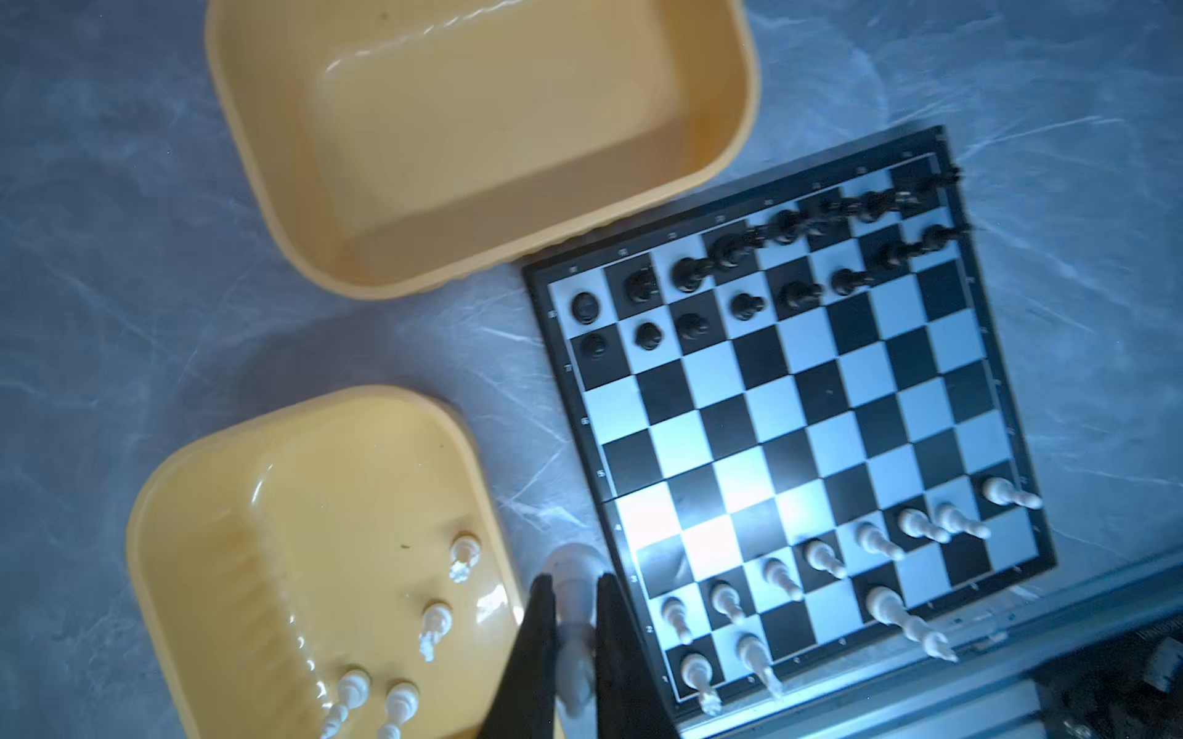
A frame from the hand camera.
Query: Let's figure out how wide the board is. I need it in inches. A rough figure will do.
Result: Best guess: 11 in.
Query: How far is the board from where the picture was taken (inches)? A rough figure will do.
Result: Maybe 10 in.
